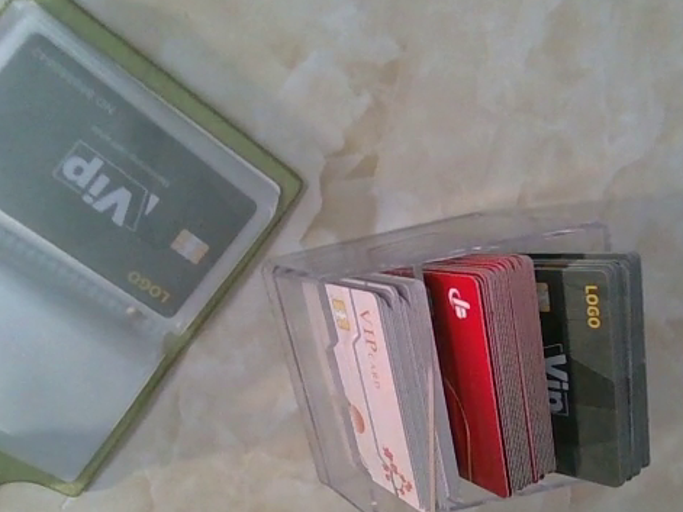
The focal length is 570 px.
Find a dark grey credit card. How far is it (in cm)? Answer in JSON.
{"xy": [60, 154], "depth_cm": 18.7}
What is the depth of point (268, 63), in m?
0.208
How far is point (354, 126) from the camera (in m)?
0.223
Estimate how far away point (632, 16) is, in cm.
24.3
